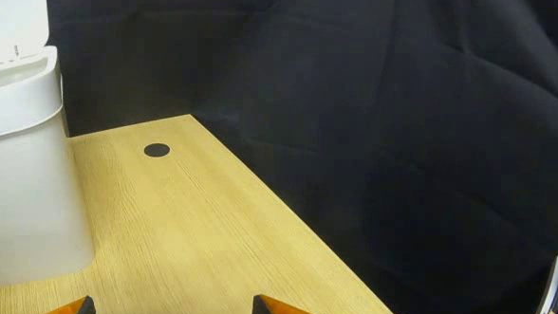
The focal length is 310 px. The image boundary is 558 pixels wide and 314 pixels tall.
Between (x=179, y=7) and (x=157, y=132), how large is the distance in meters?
0.322

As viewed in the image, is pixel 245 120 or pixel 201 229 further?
pixel 245 120

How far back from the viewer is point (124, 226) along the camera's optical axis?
0.382 m

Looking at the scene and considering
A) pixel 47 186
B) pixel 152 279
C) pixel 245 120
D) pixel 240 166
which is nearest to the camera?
pixel 47 186

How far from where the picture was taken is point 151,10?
0.465 m

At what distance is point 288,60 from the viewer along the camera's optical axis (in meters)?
0.675

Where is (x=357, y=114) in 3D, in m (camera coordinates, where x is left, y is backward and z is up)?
(-0.191, -0.705, 0.112)

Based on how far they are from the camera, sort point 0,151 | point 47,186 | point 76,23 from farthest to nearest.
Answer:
point 76,23 → point 47,186 → point 0,151

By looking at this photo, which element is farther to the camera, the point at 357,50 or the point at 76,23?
the point at 357,50

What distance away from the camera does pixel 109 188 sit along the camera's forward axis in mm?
447

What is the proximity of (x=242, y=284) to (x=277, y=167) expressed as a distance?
0.521 m

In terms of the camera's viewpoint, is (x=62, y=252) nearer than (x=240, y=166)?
Yes

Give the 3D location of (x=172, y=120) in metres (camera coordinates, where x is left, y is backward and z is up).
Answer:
(0.256, -0.706, 0.103)

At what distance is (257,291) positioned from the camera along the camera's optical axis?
1.097 feet

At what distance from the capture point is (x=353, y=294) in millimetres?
354

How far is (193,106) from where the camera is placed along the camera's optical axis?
0.705 m

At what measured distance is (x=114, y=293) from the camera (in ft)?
0.920

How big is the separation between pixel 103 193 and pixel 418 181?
2.312 feet

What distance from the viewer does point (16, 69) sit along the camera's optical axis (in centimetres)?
25.9

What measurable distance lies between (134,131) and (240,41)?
33.9cm

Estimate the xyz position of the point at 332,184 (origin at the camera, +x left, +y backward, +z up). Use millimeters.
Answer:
(-150, -829, -81)

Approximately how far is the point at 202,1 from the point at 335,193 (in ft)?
2.072

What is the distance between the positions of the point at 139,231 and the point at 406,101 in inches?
24.09
